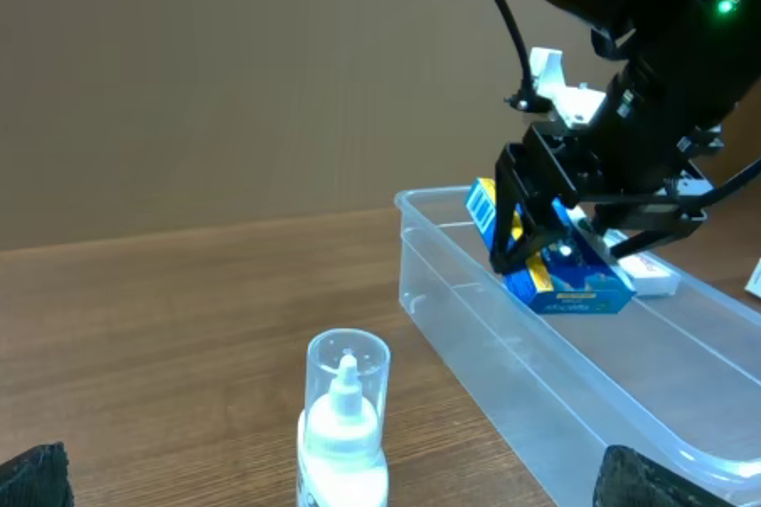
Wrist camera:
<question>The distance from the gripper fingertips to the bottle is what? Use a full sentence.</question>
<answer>The gap between the jaw tips and the bottle is about 3.6 in.</answer>
